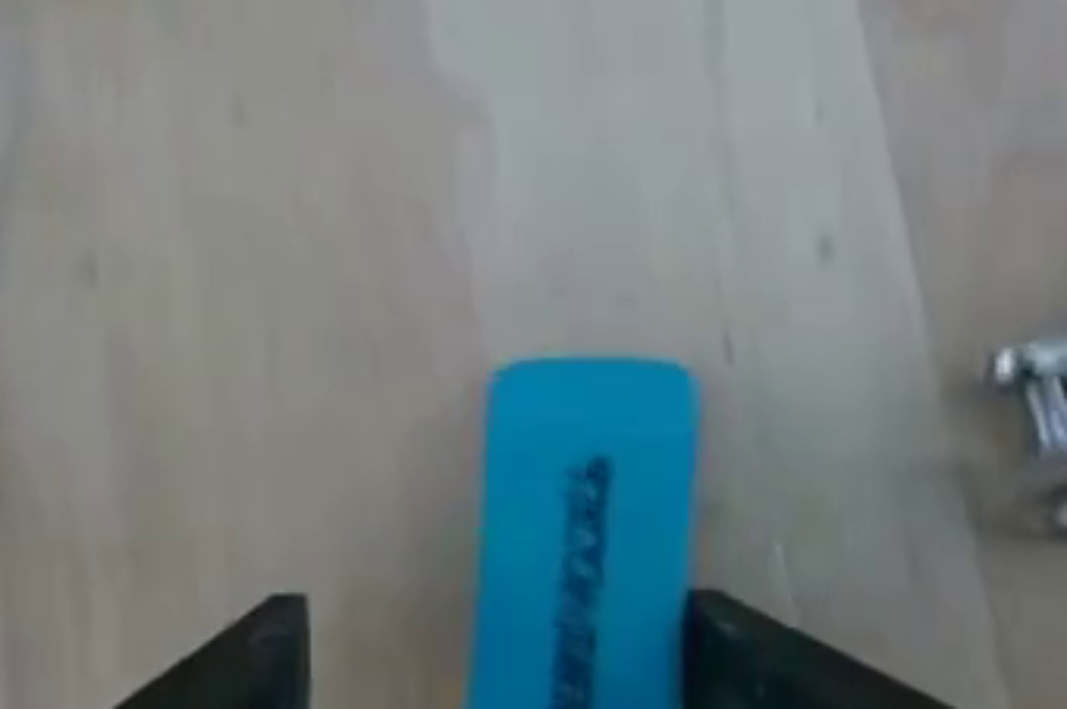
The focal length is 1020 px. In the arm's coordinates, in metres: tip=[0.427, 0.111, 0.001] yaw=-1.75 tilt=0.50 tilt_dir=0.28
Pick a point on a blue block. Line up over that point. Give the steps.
Blue block: pixel (579, 629)
Where the gripper would land: (488, 629)
Offset right in the image ≈ 0.010 m
Offset up in the image ≈ 0.001 m
Image right, in the arm's axes = (cos(yaw), sin(yaw)) = (cos(-1.75), sin(-1.75)) = (-0.178, -0.984)
Image up, in the arm's axes = (-sin(yaw), cos(yaw)) = (0.984, -0.178)
Move = offset right × image right + offset up × image up = 0.010 × (-0.178, -0.984) + 0.001 × (0.984, -0.178) = (-0.001, -0.010) m
Target = tip + move = (0.427, 0.111) + (-0.001, -0.010) = (0.426, 0.101) m
Length of the move = √((-0.001)² + (-0.010)²) = 0.010 m
Lined up to begin with (within 0.02 m)? 0.010 < 0.02, so yes
